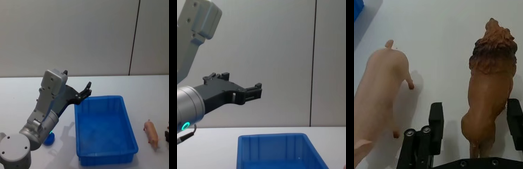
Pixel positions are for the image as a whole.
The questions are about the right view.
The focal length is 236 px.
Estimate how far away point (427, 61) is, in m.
0.235
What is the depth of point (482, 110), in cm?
15.5
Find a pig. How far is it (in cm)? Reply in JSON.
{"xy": [373, 97], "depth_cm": 16.0}
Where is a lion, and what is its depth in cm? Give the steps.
Location: (488, 86)
Opposite edges: (468, 86), (511, 91)
Apparent size = sqrt((511 - 468)**2 + (91 - 86)**2) = 43 px
Physical size ~ 3.0 cm
Distance = focal length * physical size / apparent size = 236 * 3.0 / 43 = 16.5 cm
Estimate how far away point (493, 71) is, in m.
0.161
